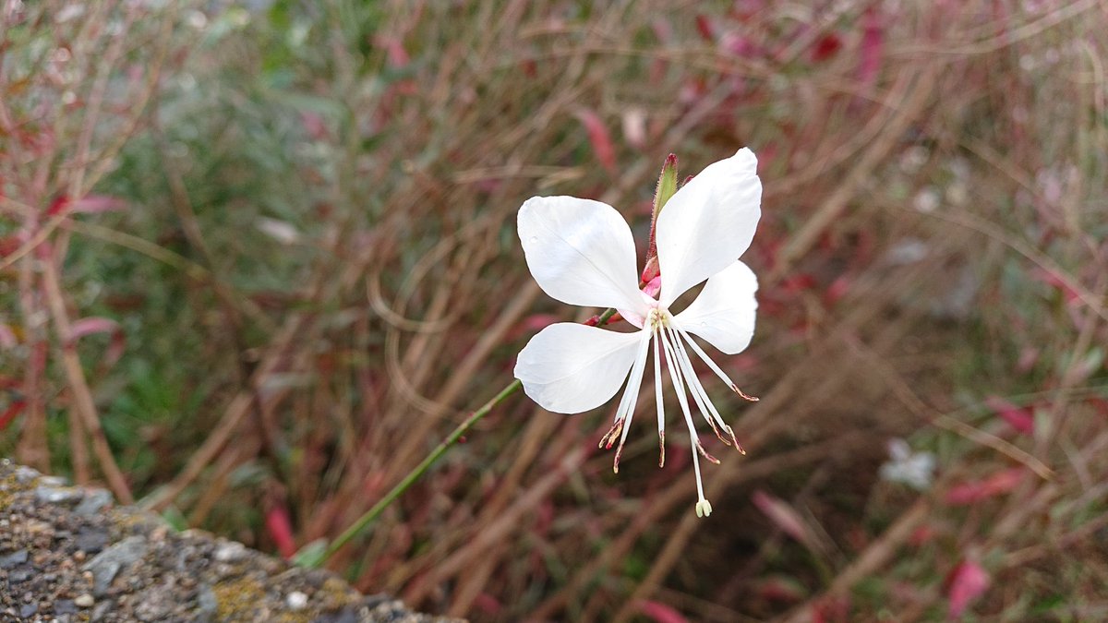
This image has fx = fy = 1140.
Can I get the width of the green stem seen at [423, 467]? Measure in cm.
0.1 centimetres

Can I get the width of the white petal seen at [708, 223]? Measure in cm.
1.0 centimetres

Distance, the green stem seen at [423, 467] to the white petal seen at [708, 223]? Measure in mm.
44 millimetres

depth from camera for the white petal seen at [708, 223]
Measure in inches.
4.7 inches

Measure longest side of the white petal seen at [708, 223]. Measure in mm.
18 millimetres

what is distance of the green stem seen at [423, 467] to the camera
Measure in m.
0.133 metres

